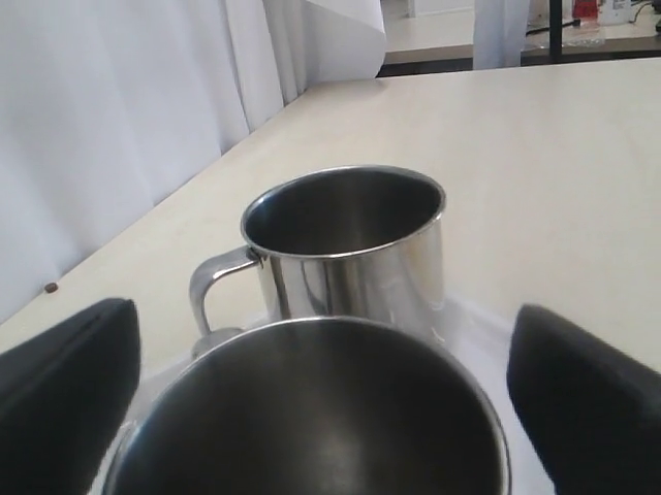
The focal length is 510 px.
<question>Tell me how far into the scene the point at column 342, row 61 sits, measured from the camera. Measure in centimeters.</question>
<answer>77.4</answer>
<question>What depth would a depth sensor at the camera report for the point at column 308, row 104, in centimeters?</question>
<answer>70.6</answer>
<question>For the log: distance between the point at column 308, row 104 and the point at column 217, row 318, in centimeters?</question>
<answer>47.3</answer>
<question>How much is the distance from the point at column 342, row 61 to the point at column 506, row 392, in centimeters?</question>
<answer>72.6</answer>
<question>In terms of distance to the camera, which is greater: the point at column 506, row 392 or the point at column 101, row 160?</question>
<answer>point at column 101, row 160</answer>
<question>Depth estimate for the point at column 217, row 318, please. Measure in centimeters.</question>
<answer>28.9</answer>
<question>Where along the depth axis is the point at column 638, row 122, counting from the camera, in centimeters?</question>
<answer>46.3</answer>
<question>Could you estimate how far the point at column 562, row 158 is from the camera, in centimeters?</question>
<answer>41.7</answer>
